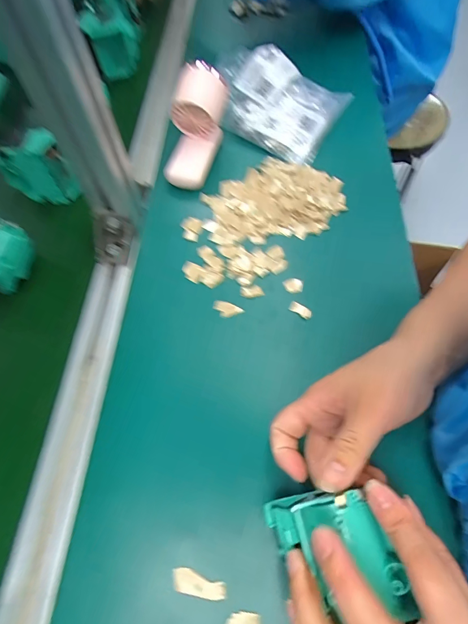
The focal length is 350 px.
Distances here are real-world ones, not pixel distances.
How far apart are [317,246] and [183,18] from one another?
2.027ft

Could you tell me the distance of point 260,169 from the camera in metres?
0.439

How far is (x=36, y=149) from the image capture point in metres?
0.373

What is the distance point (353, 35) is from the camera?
609 millimetres

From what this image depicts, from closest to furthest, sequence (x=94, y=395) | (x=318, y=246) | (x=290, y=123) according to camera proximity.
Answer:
(x=94, y=395) < (x=318, y=246) < (x=290, y=123)

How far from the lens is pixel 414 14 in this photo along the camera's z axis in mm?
597

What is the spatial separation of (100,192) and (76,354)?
0.162 m

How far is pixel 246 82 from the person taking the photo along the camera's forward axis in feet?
1.481

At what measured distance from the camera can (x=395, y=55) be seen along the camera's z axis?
63.6 centimetres

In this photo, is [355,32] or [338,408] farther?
[355,32]

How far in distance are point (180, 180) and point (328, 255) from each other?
195mm

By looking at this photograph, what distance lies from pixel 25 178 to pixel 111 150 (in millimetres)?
158

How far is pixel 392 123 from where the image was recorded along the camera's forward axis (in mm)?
725

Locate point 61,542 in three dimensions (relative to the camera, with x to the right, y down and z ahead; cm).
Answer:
(-13.0, 17.4, 26.6)

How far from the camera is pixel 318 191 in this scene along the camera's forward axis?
41.4cm

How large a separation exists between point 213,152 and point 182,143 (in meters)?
0.042

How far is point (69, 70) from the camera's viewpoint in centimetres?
25.2

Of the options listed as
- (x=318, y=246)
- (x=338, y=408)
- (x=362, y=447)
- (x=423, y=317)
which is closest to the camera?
(x=362, y=447)

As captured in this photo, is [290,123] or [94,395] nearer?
[94,395]

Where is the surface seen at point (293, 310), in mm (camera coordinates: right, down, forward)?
(59, -2, 351)

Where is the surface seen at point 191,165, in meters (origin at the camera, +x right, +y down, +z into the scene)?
(-0.051, -0.176, 0.426)

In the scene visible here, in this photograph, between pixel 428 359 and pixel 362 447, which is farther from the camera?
pixel 428 359

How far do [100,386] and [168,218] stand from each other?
0.661ft
